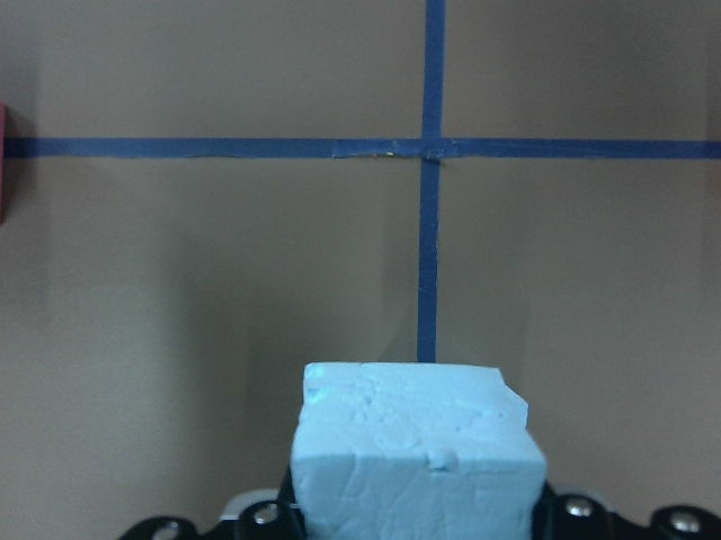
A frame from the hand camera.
How much distance separates the camera from the spot at (x=238, y=446)? A rough figure will do.
Around 27cm.
camera to the spot at (x=188, y=180) distance pls
A rough figure will do.
Around 26cm.
What's the z-distance of the spot at (x=535, y=331) from the camera? A rough figure will do.
Around 28cm.
